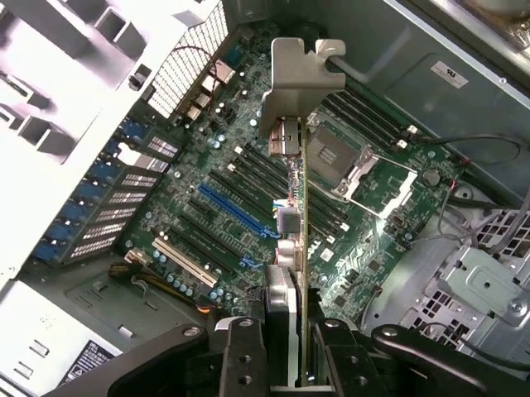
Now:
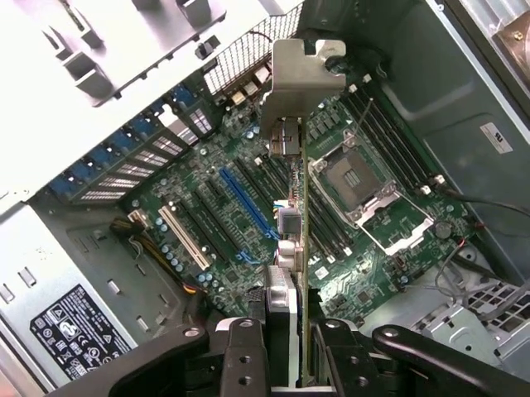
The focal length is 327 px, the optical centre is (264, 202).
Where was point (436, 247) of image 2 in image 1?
[430, 196]
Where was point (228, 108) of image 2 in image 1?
[187, 126]
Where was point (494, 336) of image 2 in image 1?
[509, 265]
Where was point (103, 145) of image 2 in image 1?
[75, 201]
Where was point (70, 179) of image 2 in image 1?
[53, 242]
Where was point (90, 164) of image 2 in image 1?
[68, 222]
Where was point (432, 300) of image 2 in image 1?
[442, 248]
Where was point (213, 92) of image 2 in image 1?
[166, 115]
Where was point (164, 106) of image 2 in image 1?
[119, 145]
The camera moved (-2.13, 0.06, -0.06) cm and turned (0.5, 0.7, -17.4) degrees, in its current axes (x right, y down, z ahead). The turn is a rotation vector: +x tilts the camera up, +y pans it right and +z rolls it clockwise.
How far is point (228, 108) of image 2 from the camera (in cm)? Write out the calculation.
Same point in image 1: (187, 126)
Lens distortion: small
Without the rotation = (187, 126) rotated by (-0.5, -0.7, 17.4) degrees = (209, 109)
Disparity in x = 209 - 228 = -19 px
Pixels from centre = 209 - 264 = -55 px
Depth = (focal length * move right - pixels from centre * move ahead) / disparity = (327 * (-2.13) - (-55) * (-0.06)) / (-19) = (-696.51 - 3.3) / (-19) = -699.81 / (-19) = 36.8 cm
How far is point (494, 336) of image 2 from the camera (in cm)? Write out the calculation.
Same point in image 1: (509, 265)
Lens distortion: small
Without the rotation = (509, 265) rotated by (-0.5, -0.7, 17.4) degrees = (473, 337)
Disparity in x = 473 - 494 = -21 px
Pixels from centre = 473 - 264 = 209 px
Depth = (focal length * move right - pixels from centre * move ahead) / disparity = (327 * (-2.13) - 209 * (-0.06)) / (-21) = (-696.51 - (-12.54)) / (-21) = -683.97 / (-21) = 32.6 cm
